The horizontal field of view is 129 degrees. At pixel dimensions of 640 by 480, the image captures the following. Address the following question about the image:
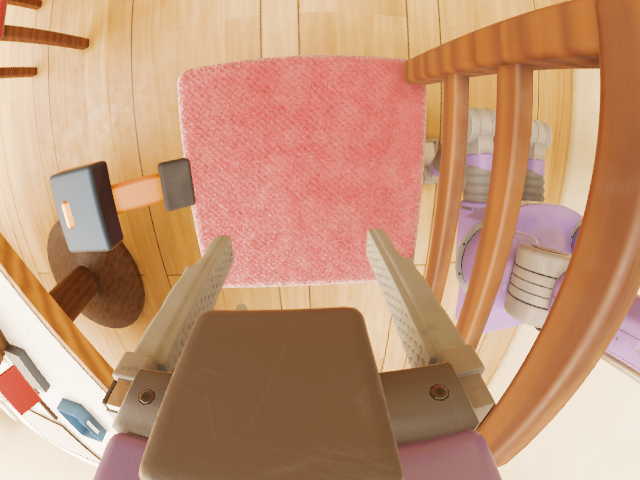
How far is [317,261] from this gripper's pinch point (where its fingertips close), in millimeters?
399

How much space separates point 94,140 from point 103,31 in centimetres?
47.3

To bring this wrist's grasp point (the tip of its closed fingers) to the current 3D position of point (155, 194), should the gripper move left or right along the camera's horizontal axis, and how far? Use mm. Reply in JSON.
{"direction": "left", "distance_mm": 184}

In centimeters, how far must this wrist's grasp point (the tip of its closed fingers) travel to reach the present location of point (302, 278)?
42.0

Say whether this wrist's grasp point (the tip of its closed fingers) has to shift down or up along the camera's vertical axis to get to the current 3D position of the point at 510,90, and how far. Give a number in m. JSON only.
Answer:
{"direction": "up", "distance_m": 0.137}

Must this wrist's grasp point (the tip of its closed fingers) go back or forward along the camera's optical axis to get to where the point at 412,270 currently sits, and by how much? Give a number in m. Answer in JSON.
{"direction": "back", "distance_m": 0.047}

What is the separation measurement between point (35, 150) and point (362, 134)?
5.074 ft

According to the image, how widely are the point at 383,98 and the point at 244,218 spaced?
1.093 ft

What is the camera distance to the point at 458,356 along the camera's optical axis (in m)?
0.07

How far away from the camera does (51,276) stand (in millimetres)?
1134

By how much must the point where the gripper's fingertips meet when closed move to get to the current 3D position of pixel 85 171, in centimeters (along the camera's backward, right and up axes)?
(-5.0, -23.2, 7.4)

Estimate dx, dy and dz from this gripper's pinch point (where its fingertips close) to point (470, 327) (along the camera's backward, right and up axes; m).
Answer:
(-0.124, 0.191, -0.101)

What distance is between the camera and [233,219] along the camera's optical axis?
1.701ft

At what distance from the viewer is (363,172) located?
19.43 inches

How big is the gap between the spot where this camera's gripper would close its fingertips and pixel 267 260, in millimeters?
403

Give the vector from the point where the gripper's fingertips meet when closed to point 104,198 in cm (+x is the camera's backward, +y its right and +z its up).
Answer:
(-7.7, -22.4, 4.8)

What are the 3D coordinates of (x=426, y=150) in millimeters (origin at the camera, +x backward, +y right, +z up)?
(-951, 389, 327)

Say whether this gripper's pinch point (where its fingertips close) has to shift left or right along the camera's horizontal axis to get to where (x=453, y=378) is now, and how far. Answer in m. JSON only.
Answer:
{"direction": "right", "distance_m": 0.044}

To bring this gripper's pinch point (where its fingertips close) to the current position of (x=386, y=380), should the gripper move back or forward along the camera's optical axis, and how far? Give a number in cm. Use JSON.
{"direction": "back", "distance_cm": 11.0}

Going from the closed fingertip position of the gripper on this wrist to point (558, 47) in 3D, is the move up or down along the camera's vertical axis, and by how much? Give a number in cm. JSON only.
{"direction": "up", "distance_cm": 13.5}
